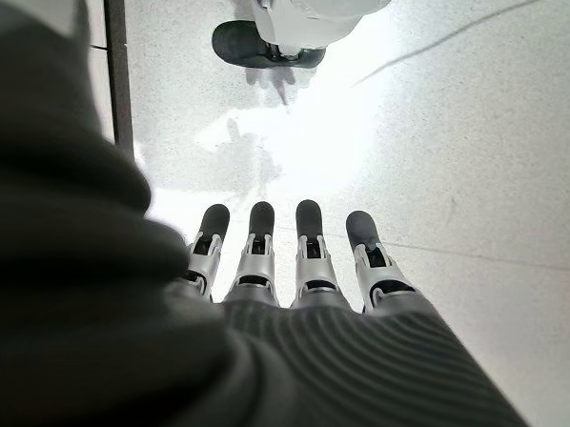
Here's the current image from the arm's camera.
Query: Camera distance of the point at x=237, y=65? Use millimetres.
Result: 469 millimetres
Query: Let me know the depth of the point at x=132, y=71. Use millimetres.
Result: 475 millimetres
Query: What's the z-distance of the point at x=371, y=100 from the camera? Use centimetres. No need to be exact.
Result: 51 centimetres
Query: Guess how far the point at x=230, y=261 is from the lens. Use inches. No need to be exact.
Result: 25 inches
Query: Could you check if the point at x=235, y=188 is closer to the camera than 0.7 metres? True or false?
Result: true
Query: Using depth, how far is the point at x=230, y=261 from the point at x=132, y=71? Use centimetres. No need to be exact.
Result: 42 centimetres
